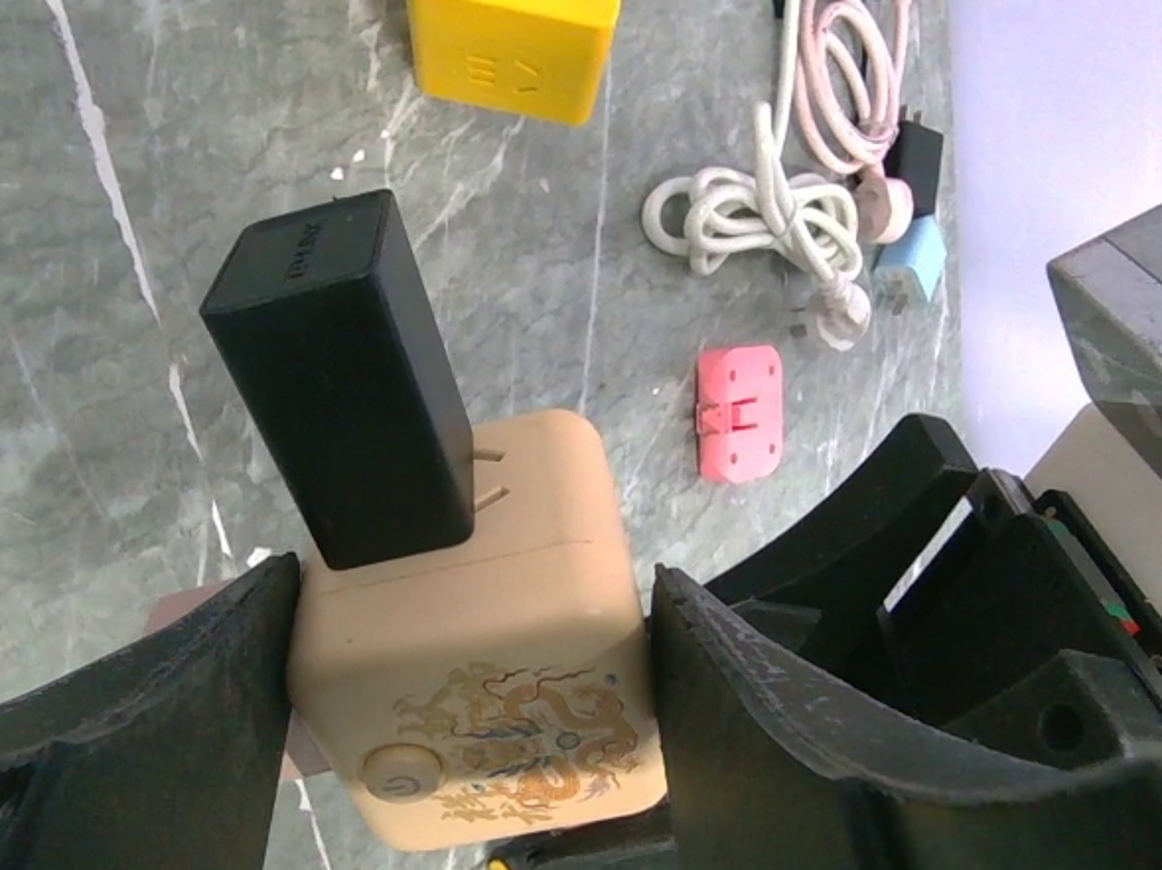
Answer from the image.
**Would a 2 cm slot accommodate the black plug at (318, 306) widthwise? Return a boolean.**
false

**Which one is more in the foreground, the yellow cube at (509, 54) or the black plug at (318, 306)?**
black plug

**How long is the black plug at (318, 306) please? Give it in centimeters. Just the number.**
5.5

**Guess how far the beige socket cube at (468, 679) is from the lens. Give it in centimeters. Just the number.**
13.0

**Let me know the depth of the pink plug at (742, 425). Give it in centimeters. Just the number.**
41.3

